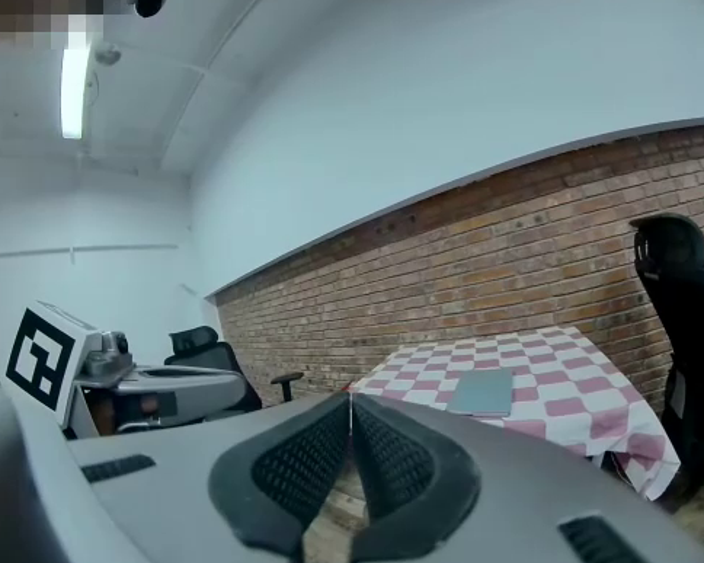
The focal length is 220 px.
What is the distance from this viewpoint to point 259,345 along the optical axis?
1.933 metres

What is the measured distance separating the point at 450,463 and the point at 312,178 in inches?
53.95

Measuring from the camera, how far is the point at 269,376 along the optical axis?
6.202 feet

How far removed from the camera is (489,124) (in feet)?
2.240

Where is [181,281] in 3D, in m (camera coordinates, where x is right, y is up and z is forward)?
(-2.056, 0.001, 2.260)

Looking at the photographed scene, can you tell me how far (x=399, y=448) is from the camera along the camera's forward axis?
64 mm

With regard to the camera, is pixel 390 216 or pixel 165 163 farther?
pixel 165 163

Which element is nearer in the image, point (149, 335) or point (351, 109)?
point (351, 109)

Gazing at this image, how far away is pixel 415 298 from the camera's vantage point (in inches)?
42.06

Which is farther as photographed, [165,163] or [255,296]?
[165,163]

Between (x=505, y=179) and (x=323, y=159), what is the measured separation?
3.070ft

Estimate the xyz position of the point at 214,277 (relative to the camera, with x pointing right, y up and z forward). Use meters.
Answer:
(-1.454, 0.047, 2.107)

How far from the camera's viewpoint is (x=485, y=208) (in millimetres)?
847

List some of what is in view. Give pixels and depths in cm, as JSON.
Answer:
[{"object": "notebook", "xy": [480, 392], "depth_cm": 48.5}]

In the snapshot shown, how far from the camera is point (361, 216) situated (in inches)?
41.49

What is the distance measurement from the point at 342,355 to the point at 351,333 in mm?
175

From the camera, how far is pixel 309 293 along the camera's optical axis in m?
1.490

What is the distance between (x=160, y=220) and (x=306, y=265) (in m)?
2.262
